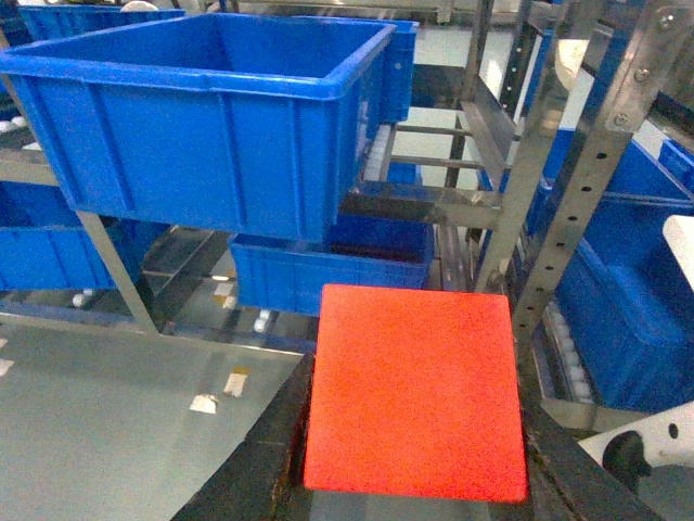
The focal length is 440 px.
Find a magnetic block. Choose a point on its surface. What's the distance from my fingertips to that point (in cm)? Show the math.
Where the fingertips would meet: at (396, 369), depth ≈ 10.1 cm
Magnetic block: at (412, 380), depth ≈ 7.5 cm
Forward = object depth - fingertip depth = 7.5 - 10.1 = -2.6 cm
Right of the fingertips ≈ 0.0 cm
Down from the fingertips ≈ -0.4 cm
Straight-line distance = √(forward² + right² + down²) = √((-2.6)² + 0.0² + (-0.4)²) = 2.6 cm
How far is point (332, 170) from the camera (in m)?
0.436
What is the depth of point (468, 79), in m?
1.126
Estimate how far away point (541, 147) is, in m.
0.525
